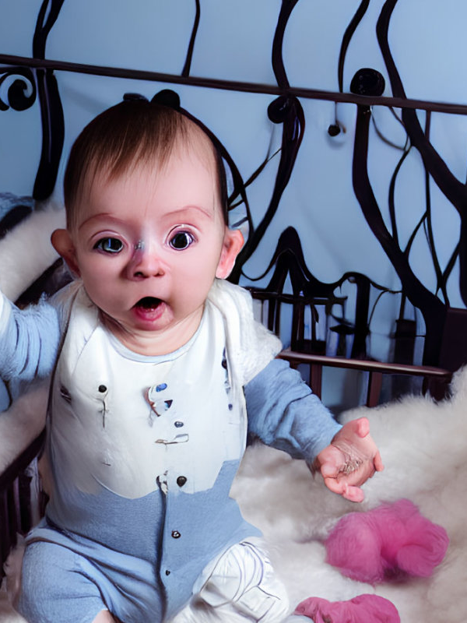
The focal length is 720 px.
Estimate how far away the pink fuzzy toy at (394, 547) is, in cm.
72.5
